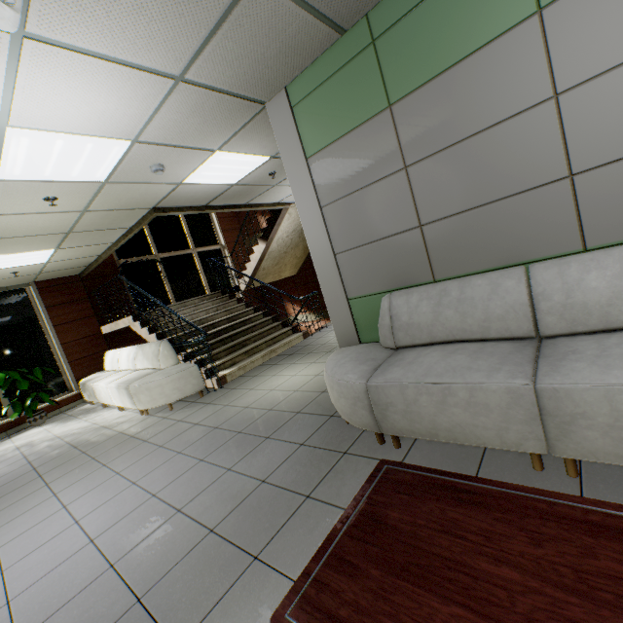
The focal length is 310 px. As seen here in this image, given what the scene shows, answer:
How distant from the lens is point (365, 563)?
105 centimetres

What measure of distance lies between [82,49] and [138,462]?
3827 mm

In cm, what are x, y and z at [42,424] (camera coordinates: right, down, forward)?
(-610, 257, 706)

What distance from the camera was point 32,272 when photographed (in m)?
6.85

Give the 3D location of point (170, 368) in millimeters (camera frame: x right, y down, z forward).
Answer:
(-2410, 975, 5336)

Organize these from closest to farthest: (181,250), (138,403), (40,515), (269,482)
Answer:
(269,482) < (40,515) < (138,403) < (181,250)

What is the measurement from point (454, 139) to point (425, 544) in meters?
2.54

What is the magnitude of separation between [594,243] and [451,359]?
1.17 meters

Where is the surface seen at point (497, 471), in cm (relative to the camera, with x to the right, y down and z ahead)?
(115, 99, 193)

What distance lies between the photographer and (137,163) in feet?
11.8

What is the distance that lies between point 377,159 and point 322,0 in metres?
1.12

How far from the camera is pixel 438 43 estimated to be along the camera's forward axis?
2230 mm

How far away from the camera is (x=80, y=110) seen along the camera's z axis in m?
2.51

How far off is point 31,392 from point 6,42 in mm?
8494

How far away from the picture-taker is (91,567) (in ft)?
7.19

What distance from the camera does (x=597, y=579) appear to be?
2.68 feet

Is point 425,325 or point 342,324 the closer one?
point 425,325

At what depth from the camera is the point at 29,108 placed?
233 centimetres

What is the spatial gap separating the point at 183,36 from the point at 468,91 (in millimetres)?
2015

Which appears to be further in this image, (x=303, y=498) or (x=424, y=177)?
(x=424, y=177)

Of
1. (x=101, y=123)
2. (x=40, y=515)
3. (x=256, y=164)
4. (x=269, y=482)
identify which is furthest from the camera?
(x=256, y=164)

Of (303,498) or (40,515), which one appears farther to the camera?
(40,515)

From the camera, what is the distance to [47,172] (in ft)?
10.6
